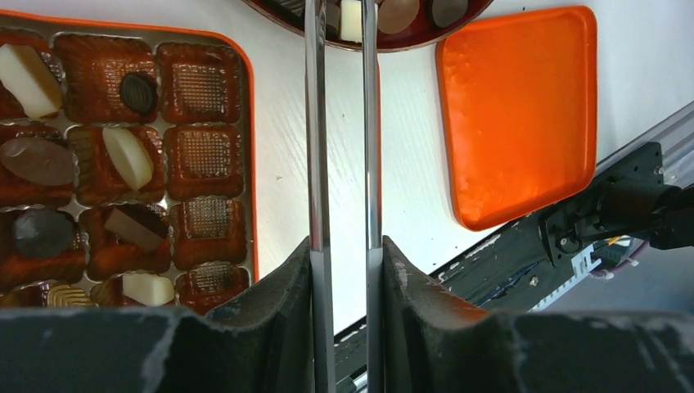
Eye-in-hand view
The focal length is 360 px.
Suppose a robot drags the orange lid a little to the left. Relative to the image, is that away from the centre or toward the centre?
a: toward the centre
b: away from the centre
a
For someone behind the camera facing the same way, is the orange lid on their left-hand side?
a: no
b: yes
a
